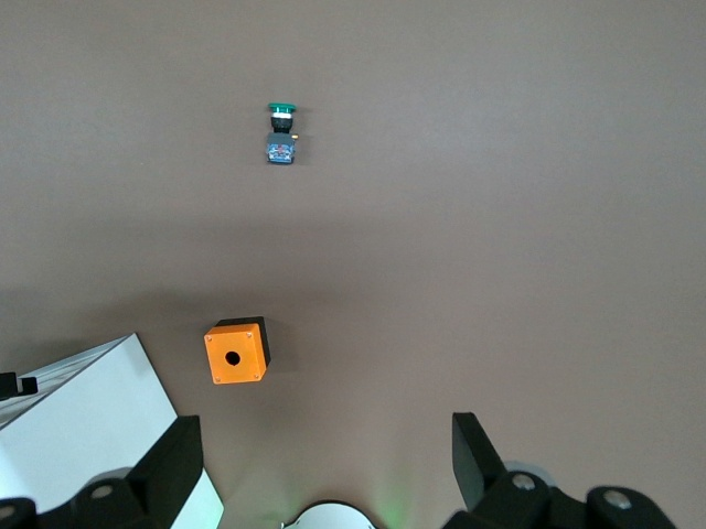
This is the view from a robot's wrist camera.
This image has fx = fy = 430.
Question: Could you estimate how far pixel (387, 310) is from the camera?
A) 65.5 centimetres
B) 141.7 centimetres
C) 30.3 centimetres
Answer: A

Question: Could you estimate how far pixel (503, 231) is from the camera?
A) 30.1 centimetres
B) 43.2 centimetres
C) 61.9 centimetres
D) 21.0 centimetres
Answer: C

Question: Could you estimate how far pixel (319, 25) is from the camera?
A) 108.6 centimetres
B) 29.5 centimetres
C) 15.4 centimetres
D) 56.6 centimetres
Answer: D

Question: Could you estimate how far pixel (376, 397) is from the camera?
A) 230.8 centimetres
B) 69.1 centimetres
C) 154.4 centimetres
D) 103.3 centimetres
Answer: B

